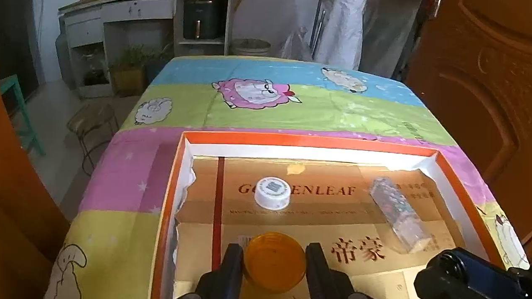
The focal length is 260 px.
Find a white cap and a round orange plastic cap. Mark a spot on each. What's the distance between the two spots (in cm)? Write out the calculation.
White cap: at (272, 191), depth ≈ 21.5 cm
Round orange plastic cap: at (274, 261), depth ≈ 11.6 cm
Offset across the image ≈ 3.0 cm
Depth offset = 21.5 - 11.6 = 9.9 cm
Straight-line distance = √(offset across the image² + depth offset²) = √(3.0² + 9.9²) = 10.3 cm
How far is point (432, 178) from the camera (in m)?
0.279
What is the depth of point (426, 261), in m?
0.197
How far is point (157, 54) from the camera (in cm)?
149.9
